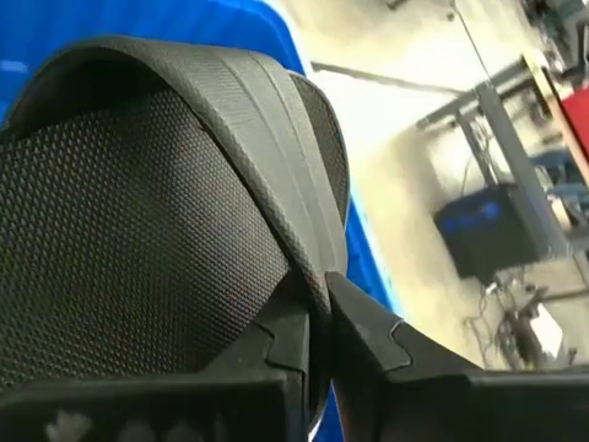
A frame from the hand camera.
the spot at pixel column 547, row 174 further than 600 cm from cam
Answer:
No.
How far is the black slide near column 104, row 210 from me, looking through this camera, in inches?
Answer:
5.2
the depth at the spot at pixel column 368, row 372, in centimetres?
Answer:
6.6
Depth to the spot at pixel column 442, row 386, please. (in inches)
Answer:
1.7
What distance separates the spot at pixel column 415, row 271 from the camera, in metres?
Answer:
2.435
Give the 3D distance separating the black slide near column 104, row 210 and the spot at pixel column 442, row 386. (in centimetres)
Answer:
12.0
